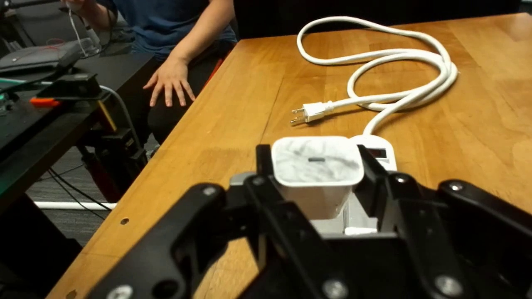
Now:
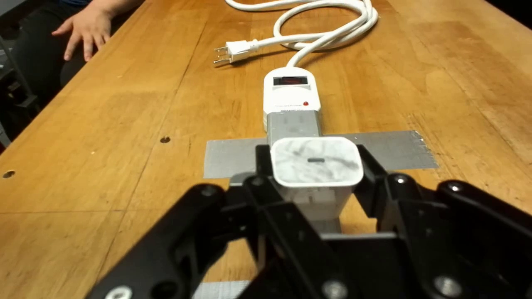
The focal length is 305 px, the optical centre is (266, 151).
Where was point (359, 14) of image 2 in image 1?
[437, 70]
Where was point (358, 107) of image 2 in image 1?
[434, 179]
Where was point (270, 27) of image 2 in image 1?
[344, 84]
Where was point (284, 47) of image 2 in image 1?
[358, 106]
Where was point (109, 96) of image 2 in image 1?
[200, 151]
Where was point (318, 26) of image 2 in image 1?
[392, 83]
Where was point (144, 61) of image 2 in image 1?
[229, 117]
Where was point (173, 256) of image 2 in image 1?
on the gripper
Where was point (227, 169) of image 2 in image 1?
hidden
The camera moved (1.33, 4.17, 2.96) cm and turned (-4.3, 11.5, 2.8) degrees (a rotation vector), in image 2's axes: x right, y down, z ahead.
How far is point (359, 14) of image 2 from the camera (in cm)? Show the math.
Match in image 1: (437, 70)
Lens distortion: small
With the camera's turn undone = (437, 70) rotated by (4.3, -11.5, -2.8) degrees = (362, 47)
Parallax in y = 47 - 14 = 33 px
Pixels from centre = 47 - 151 = -104 px
Depth = (focal length * move down - pixels from centre * move ahead) / parallax = (305 * 4.17 - (-104) * 2.96) / 33 = (1271.85 - (-307.84)) / 33 = 1579.69 / 33 = 47.9 cm
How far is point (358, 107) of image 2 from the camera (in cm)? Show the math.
Match in image 1: (434, 179)
Lens distortion: small
With the camera's turn undone = (434, 179) rotated by (4.3, -11.5, -2.8) degrees = (361, 149)
Parallax in y = 149 - 107 = 42 px
Pixels from centre = 149 - 151 = -2 px
Depth = (focal length * move down - pixels from centre * move ahead) / parallax = (305 * 4.17 - (-2) * 2.96) / 42 = (1271.85 - (-5.92)) / 42 = 1277.77 / 42 = 30.4 cm
